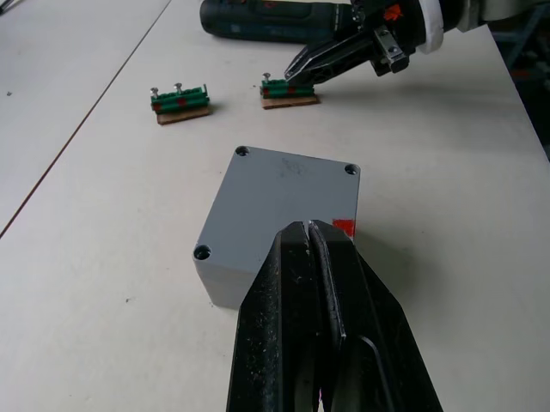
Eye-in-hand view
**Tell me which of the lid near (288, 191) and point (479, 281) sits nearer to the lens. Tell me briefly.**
The lid near (288, 191), it seems.

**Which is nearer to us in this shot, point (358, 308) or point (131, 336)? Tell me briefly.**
Point (358, 308), I think.

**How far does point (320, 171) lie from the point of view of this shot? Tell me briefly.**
Close to 17.6 centimetres.

